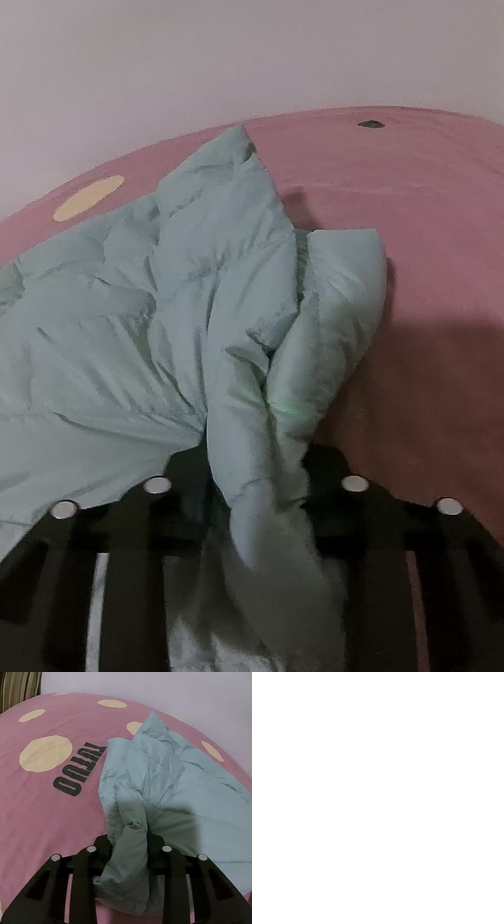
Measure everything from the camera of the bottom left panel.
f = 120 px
1. How far is the pale green puffer jacket seen at (178,780) located from the pink bedspread seen at (32,817)? Reply in plain English.
Measured in 3D, the distance from the pale green puffer jacket seen at (178,780) to the pink bedspread seen at (32,817) is 0.209 meters.
2. How far does the pink bedspread seen at (32,817) lie from the point of view of this shot? Reply in plain English.
The pink bedspread seen at (32,817) appears at a camera distance of 0.109 meters.
3. Report the depth value at the spot at pixel (211,717). Reply in plain English.
Looking through the camera, the spot at pixel (211,717) is about 0.340 meters away.
